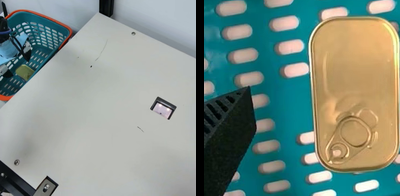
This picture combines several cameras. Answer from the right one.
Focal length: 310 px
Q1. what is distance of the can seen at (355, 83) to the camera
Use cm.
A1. Its depth is about 19.2 centimetres.

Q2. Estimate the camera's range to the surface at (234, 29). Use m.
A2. Its depth is about 0.240 metres.

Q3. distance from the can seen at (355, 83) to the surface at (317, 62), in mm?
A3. Roughly 27 millimetres in a straight line.

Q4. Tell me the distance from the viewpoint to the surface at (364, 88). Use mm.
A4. 193 millimetres.

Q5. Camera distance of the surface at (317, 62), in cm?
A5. Roughly 19.1 centimetres.

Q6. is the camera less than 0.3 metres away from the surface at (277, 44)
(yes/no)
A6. yes

